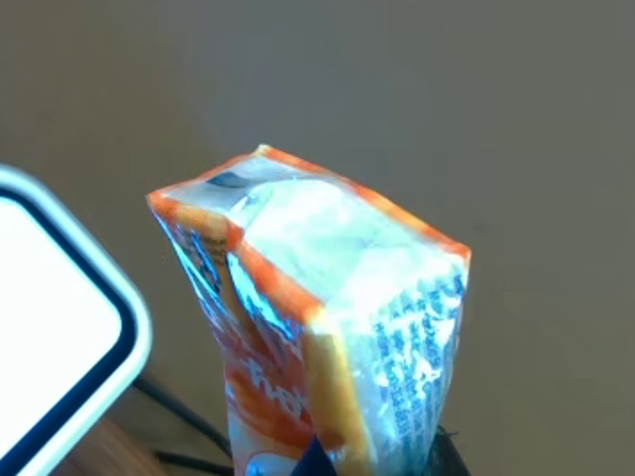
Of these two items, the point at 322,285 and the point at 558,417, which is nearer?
the point at 322,285

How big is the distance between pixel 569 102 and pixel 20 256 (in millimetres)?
195

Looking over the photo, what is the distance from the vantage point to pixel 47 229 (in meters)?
0.200

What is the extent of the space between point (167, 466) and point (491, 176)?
217 millimetres

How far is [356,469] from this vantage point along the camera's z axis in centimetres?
7.1

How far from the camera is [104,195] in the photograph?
25.7 cm

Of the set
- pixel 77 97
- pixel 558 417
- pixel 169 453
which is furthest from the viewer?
pixel 169 453

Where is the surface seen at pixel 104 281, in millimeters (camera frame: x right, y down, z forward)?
(-72, 15, 207)

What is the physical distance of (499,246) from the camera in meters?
0.236

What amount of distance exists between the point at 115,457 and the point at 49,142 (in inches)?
5.84

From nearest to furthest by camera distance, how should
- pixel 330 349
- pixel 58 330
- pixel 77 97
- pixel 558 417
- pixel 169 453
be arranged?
pixel 330 349
pixel 58 330
pixel 77 97
pixel 558 417
pixel 169 453

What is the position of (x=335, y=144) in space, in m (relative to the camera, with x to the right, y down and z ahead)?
(0.008, -0.037, 0.231)

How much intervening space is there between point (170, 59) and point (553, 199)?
0.522 feet

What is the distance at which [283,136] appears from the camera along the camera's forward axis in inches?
9.23

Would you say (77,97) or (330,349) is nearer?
(330,349)

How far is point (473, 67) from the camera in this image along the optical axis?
21.0cm

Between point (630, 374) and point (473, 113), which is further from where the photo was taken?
point (630, 374)

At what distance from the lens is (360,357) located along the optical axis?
6.7cm

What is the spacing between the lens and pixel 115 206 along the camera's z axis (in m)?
0.258

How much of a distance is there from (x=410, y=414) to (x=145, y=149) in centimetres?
20.0

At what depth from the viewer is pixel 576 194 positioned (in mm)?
221

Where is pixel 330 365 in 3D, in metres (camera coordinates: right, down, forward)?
(0.002, 0.015, 0.067)

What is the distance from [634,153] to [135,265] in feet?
0.706
